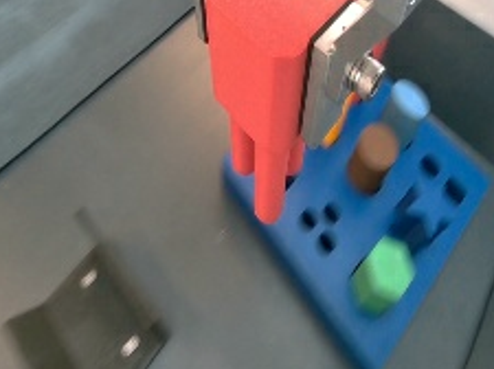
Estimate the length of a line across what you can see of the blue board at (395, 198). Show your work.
Actual size ~ 24.2 cm
Edges: (289, 273), (462, 152)
Size in pixels = sqrt((462 - 289)**2 + (273 - 152)**2) = 211 px
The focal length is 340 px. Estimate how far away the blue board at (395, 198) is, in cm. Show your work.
Distance from the camera = focal length * actual size / size in pixels = 340 * 24.2 / 211 = 39.0 cm
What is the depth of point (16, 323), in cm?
33.8
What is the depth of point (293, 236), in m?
0.367
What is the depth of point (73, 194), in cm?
43.0
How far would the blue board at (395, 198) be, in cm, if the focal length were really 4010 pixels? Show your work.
Distance from the camera = focal length * actual size / size in pixels = 4010 * 24.2 / 211 = 459.9 cm
